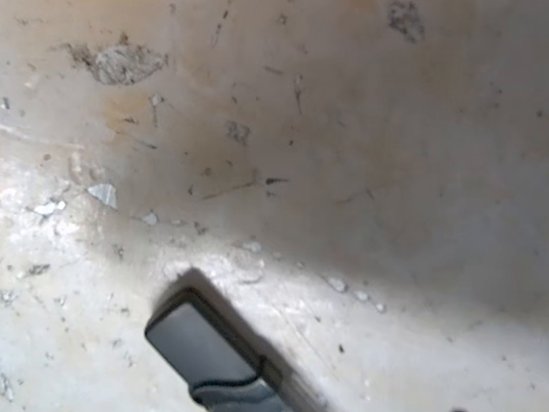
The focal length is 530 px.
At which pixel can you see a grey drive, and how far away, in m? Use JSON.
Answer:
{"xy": [239, 382], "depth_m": 0.138}

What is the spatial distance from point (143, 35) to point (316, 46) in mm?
39

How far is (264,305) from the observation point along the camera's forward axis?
14.1cm

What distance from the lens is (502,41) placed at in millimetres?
124

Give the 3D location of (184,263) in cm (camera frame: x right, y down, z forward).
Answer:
(-2.4, 1.3, 13.6)

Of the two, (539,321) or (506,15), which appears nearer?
(506,15)

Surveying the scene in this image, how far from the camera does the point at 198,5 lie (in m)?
0.12

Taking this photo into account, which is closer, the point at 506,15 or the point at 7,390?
the point at 506,15

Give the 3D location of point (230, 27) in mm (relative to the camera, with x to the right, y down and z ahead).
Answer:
(-10, -38, 118)

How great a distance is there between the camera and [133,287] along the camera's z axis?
5.39 inches

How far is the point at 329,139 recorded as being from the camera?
0.13 meters

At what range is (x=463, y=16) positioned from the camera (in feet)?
0.40

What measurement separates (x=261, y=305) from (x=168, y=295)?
2.4 centimetres

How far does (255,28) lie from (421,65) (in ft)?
0.12

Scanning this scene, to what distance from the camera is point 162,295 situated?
138mm

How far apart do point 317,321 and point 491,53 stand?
71 millimetres

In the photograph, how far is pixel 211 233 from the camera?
13.4cm

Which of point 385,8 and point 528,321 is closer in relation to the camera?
point 385,8
